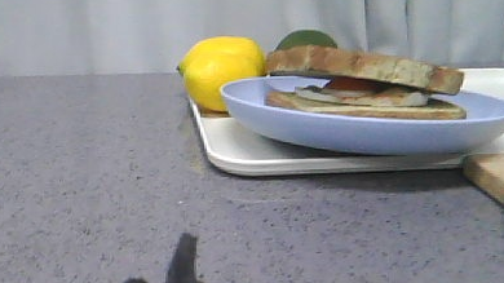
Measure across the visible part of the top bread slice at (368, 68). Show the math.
Actual size ≈ 15.4 cm
Opposite edges: (268, 56), (461, 80)
Size in the image = sqrt((461 - 268)^2 + (80 - 56)^2) = 194 px
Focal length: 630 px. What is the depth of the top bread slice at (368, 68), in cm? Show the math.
Depth = focal length * actual size / size in the image = 630 * 15.4 / 194 = 50.0 cm
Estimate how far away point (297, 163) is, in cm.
44.9
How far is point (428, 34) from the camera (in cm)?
79.0
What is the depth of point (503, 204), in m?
0.403
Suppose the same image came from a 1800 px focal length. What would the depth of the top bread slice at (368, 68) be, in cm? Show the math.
Depth = focal length * actual size / size in the image = 1800 * 15.4 / 194 = 142.9 cm
